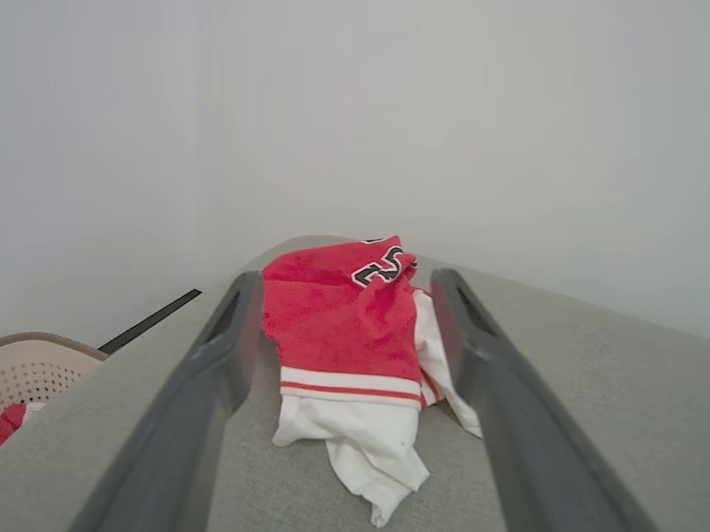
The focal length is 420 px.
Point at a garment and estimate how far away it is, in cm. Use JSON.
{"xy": [349, 317], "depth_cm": 27.4}
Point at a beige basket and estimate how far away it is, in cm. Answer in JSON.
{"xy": [26, 369], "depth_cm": 64.5}
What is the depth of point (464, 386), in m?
0.08
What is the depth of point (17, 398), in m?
0.64
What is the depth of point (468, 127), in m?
0.63
